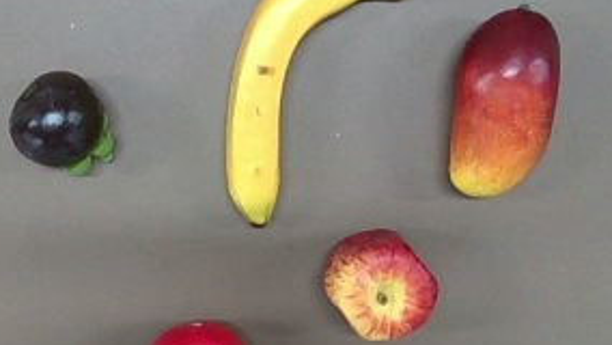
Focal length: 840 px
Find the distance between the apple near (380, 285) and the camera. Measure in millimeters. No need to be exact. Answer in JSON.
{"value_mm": 523}

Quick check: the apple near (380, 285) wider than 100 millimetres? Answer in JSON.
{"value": false}

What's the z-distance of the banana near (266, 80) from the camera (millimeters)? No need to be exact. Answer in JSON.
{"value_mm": 529}

